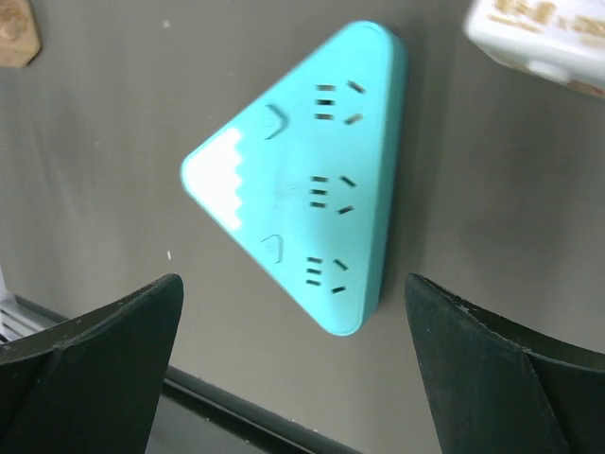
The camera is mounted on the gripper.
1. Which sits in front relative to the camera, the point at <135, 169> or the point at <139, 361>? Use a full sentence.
Between the point at <135, 169> and the point at <139, 361>, the one closer to the camera is the point at <139, 361>.
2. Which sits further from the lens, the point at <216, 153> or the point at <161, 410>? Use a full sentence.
Comparing the point at <161, 410> with the point at <216, 153>, the object at greater depth is the point at <161, 410>.
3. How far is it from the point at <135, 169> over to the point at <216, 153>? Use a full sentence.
The distance of the point at <135, 169> from the point at <216, 153> is about 0.174 meters.
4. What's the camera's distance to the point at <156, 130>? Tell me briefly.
The point at <156, 130> is at a depth of 0.307 meters.
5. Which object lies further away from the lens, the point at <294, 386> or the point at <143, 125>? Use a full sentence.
Of the pair the point at <294, 386> and the point at <143, 125>, the one farther out is the point at <143, 125>.
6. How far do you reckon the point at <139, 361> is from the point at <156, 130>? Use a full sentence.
Taking depth into account, the point at <139, 361> and the point at <156, 130> are 0.245 meters apart.
